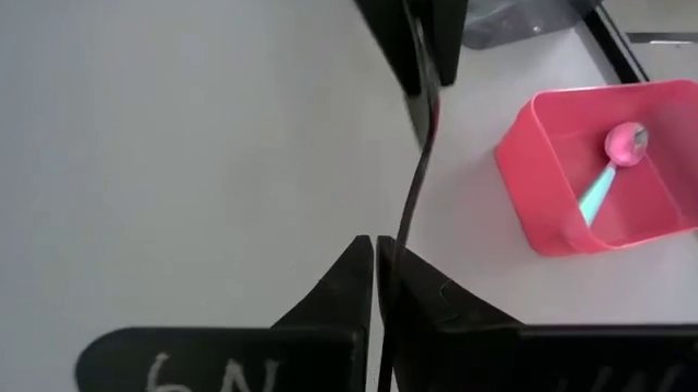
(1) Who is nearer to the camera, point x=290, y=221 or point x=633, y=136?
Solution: point x=290, y=221
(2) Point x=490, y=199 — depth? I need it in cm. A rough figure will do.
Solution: 30 centimetres
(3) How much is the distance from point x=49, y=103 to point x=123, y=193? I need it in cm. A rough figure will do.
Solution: 10 centimetres
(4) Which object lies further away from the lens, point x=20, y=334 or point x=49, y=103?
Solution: point x=49, y=103
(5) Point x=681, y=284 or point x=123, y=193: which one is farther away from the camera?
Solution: point x=681, y=284
